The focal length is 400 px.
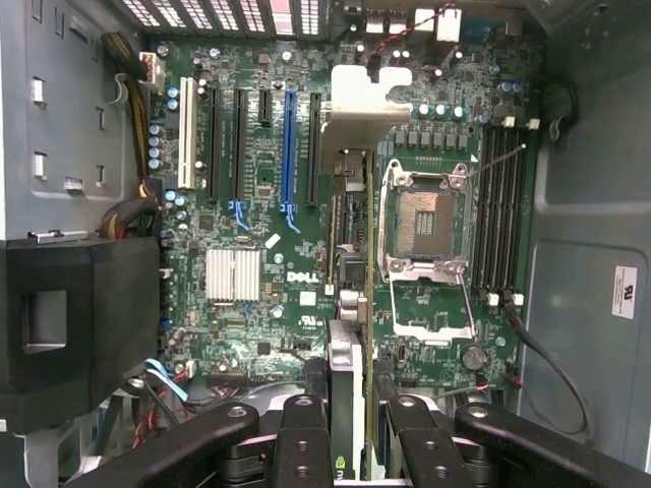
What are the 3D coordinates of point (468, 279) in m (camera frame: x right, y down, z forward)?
(0.123, 0.026, 0.341)

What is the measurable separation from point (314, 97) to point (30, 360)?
26.1 cm

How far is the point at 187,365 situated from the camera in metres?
0.339

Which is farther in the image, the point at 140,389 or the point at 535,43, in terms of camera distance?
the point at 535,43

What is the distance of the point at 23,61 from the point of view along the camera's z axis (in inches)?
7.85

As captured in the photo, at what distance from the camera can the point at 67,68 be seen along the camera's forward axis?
232 millimetres

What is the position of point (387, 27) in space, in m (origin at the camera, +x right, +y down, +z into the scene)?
(0.049, -0.173, 0.311)

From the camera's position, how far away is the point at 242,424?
94mm

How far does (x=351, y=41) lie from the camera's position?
1.058 feet

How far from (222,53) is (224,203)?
12.2 cm

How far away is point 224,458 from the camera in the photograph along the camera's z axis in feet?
0.301

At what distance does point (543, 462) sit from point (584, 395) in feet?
0.740

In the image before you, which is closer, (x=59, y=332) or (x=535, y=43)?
(x=59, y=332)

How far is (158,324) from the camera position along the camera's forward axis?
1.044 feet

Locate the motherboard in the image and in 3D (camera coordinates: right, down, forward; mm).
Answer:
[254,337], at (-60, 75, 343)

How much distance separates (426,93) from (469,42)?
0.054 m

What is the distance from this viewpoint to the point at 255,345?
0.343 metres

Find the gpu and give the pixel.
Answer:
(345, 268)

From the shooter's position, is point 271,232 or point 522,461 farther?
point 271,232
